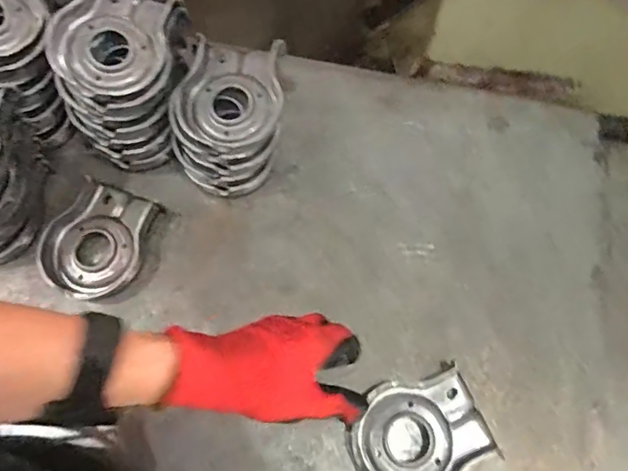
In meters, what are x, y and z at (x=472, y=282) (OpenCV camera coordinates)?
(0.168, 0.050, 0.517)

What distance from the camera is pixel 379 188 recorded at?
55.2cm

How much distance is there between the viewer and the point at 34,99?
50.7 cm

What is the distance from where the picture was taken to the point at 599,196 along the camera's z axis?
54.7cm

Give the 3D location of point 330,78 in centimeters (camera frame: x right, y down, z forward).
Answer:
(2.1, -19.6, 60.8)

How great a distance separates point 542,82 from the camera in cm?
63.3

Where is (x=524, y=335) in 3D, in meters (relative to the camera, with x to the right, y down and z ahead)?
(0.214, 0.102, 0.495)

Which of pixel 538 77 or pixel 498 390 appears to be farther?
pixel 538 77

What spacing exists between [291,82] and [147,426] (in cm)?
41.4

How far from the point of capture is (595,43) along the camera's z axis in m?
0.575

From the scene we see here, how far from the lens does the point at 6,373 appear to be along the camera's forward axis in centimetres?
25.6

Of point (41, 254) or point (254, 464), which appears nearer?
point (254, 464)

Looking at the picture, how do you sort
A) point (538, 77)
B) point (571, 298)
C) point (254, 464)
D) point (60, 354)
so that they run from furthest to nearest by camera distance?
1. point (538, 77)
2. point (571, 298)
3. point (254, 464)
4. point (60, 354)

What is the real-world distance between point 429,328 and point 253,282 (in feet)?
0.616

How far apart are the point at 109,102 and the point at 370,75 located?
1.050ft

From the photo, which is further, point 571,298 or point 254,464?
point 571,298

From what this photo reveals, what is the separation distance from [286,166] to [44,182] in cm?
27.0

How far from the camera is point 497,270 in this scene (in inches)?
20.54

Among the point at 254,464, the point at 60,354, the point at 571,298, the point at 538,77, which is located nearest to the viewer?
the point at 60,354

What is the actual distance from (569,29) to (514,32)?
0.196ft

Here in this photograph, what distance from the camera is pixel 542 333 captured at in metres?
0.495

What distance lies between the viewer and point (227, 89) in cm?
49.7

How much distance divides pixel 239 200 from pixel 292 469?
0.919 ft
